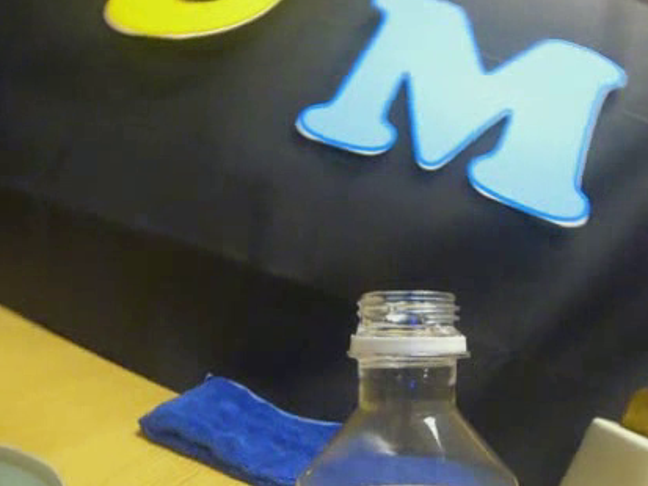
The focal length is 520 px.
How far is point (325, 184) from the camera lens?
584mm

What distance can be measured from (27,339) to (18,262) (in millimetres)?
129

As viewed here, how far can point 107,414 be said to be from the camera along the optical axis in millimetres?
448

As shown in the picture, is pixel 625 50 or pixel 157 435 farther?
pixel 625 50

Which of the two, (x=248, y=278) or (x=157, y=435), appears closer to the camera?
(x=157, y=435)

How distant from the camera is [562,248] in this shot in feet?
1.779

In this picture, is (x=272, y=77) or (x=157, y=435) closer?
(x=157, y=435)

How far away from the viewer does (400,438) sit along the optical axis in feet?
0.349

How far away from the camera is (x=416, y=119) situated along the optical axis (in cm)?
58.5

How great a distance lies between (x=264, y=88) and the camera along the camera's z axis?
2.029 ft

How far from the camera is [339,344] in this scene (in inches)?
21.67

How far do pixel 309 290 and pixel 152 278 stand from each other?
199mm

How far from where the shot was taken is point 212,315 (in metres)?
0.577

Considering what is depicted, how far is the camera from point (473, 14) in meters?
0.617

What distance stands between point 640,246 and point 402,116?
344 mm

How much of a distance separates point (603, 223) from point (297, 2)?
53.1 cm

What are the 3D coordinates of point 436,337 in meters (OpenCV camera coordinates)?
(0.027, 0.025, 0.115)

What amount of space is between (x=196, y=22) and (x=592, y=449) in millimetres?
790

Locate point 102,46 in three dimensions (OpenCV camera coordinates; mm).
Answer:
(-341, -356, 660)

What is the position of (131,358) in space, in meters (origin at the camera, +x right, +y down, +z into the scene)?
(-0.248, 0.152, 0.589)

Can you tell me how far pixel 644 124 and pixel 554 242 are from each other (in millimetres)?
249
